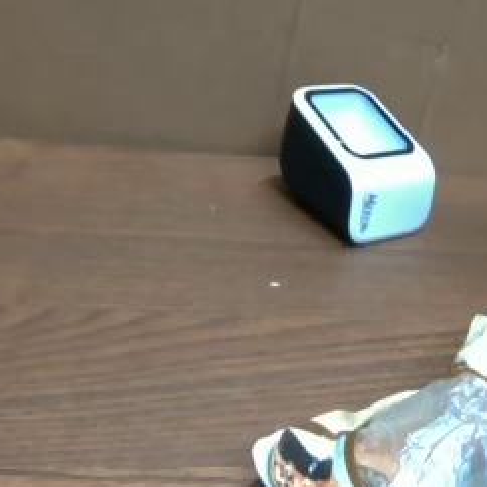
Is the white barcode scanner small enough across to fit a 49 mm opening? Answer yes or no.
No.

how big is the white barcode scanner lengthwise
144 mm.

Find the depth of the white barcode scanner.
491 mm.

